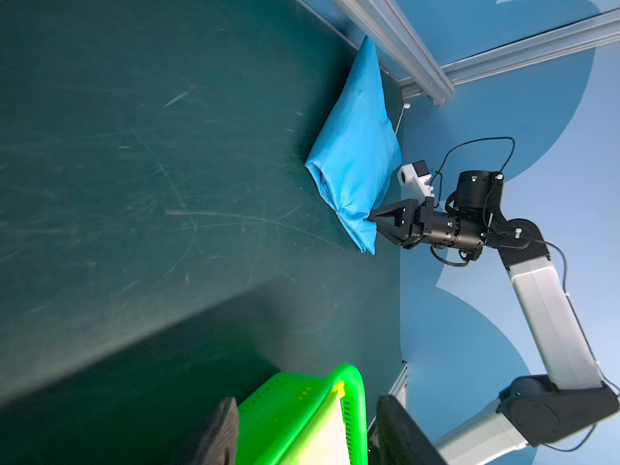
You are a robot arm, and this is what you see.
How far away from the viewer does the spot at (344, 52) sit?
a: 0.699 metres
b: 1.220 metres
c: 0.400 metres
c
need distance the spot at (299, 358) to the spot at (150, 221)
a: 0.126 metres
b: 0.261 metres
b
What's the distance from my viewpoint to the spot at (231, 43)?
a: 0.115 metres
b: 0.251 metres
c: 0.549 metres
b
